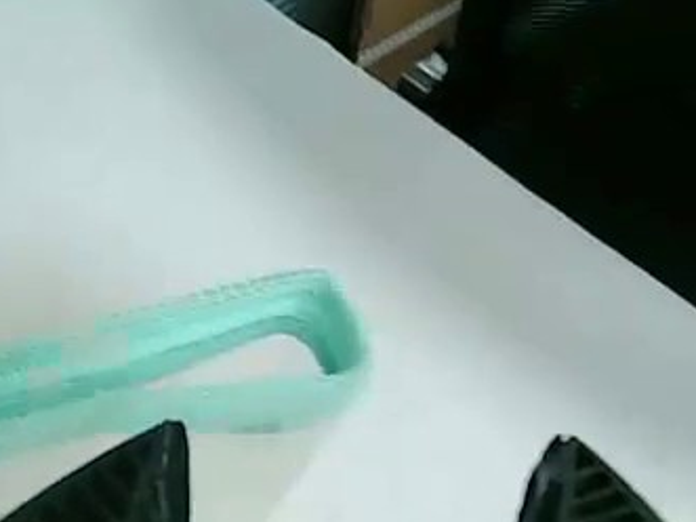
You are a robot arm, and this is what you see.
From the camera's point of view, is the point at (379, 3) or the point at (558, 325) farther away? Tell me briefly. Probably the point at (379, 3).
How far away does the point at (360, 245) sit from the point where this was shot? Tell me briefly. 46.2 centimetres.
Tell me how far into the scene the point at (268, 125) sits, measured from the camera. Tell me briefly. 49.3 centimetres, roughly.
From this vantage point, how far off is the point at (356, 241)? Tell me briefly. 46.3 centimetres or so.
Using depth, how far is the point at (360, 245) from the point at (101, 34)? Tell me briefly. Somewhere around 18.8 centimetres.
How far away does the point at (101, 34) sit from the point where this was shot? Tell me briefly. Its depth is about 51.0 centimetres.
